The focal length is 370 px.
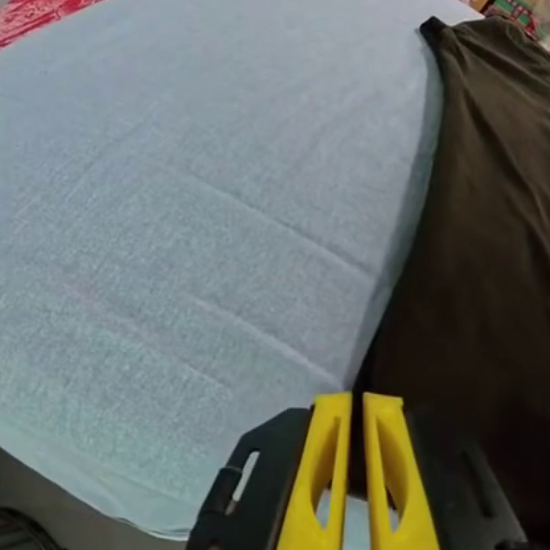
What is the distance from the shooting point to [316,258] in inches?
10.10

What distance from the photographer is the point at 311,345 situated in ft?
0.720

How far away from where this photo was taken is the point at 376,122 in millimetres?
370

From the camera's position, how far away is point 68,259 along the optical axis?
0.223 meters

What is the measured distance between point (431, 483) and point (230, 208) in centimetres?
22.6

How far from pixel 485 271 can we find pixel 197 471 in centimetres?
26.2

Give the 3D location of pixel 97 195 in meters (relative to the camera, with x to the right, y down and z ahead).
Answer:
(-0.122, -0.061, 0.253)

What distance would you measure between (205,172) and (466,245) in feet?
0.698

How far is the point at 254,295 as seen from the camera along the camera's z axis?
0.231 metres

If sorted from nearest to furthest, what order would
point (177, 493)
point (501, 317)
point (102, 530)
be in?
point (177, 493), point (501, 317), point (102, 530)

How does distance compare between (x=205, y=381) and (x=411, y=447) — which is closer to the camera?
(x=411, y=447)

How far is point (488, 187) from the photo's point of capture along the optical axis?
0.351m

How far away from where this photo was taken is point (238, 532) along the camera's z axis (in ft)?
0.215

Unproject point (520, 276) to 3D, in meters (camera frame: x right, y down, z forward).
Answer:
(0.214, -0.011, 0.290)

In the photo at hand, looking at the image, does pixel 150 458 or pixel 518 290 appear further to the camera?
pixel 518 290

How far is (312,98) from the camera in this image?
1.202ft

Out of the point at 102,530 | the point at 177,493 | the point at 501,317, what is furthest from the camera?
the point at 102,530

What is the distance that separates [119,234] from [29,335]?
0.081 m

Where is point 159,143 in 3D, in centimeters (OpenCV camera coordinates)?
(-9.0, -10.5, 29.0)

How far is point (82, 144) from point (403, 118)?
1.013 feet

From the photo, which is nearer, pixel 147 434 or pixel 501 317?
pixel 147 434

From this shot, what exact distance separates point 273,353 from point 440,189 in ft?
0.727

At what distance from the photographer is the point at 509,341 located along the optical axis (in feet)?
0.806
